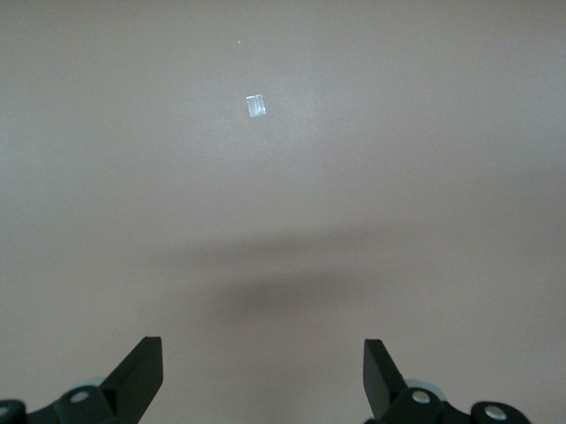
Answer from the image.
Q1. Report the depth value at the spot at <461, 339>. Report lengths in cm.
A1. 56.9cm or so.

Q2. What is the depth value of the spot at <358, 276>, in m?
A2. Looks like 0.546m.

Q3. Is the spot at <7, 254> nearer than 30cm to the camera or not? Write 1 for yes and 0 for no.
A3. 0

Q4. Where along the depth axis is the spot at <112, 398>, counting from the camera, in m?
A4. Around 0.113m.

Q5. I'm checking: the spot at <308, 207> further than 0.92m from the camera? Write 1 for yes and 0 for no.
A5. 0

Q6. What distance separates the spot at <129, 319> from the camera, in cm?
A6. Approximately 54.8cm.

